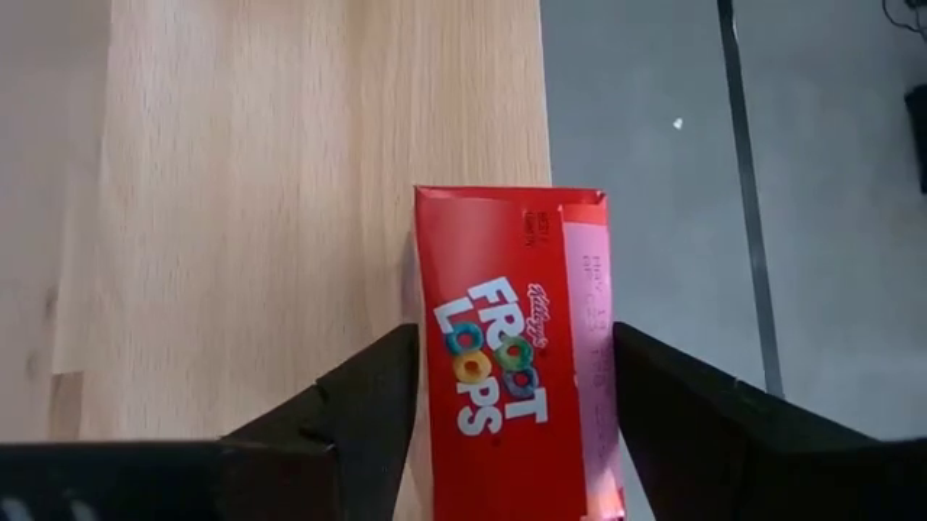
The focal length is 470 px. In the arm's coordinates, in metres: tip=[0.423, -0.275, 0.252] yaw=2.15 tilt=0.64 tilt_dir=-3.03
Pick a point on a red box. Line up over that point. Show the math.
Red box: at (493, 362)
Where the gripper would land: (518, 340)
Gap right in the image: about -0.011 m
Gap up in the image: about -0.005 m
Image right, in the arm's axes = (cos(yaw), sin(yaw)) = (cos(2.15), sin(2.15)) = (-0.547, 0.837)
Image up, in the arm's axes = (-sin(yaw), cos(yaw)) = (-0.837, -0.547)
Move = gap right * image right + gap up * image up = -0.011 * (-0.547, 0.837) + (-0.005) * (-0.837, -0.547) = (0.010, -0.006) m
New position = tip + move = (0.423, -0.275) + (0.010, -0.006) = (0.433, -0.281) m
Length of the move = sqrt(0.010^2 + (-0.006)^2) = 0.012 m
Lined up already (within 0.02 m)? 0.012 < 0.02, so yes
